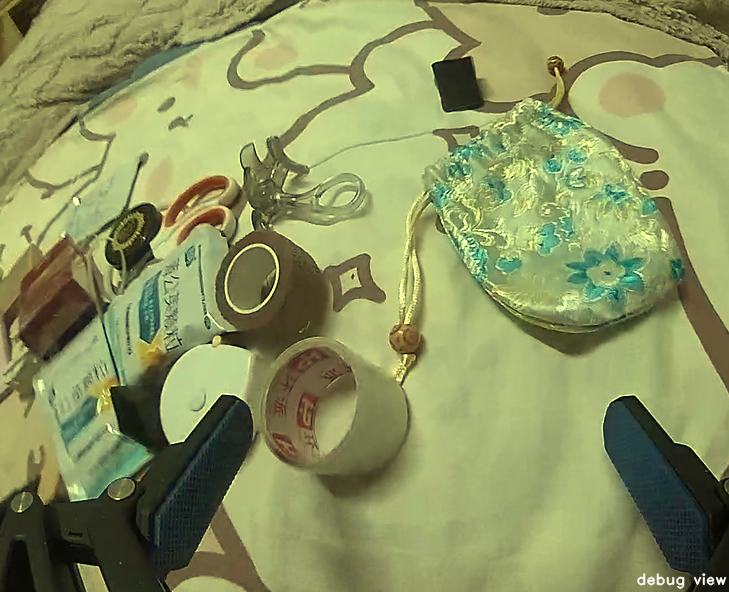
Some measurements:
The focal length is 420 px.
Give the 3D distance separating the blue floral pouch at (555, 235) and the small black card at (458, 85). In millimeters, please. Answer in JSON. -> {"answer_mm": 119}
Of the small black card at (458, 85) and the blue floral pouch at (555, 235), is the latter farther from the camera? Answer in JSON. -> {"answer": false}
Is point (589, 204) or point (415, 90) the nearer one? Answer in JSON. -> {"answer": "point (589, 204)"}
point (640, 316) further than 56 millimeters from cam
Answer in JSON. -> {"answer": true}
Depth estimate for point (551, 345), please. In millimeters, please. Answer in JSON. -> {"answer_mm": 137}
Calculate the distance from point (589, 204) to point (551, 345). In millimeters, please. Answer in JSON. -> {"answer_mm": 62}
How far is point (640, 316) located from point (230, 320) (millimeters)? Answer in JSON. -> {"answer_mm": 160}
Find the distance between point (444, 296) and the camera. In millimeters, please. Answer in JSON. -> {"answer_mm": 160}
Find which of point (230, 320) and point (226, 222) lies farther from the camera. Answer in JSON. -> {"answer": "point (226, 222)"}
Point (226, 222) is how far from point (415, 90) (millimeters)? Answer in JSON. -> {"answer_mm": 141}
